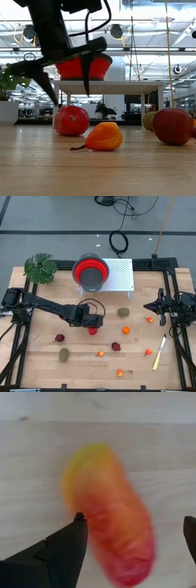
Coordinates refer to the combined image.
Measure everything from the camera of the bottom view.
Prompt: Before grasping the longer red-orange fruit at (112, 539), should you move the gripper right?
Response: nope

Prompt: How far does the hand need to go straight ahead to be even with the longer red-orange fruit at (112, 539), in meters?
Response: 0.005

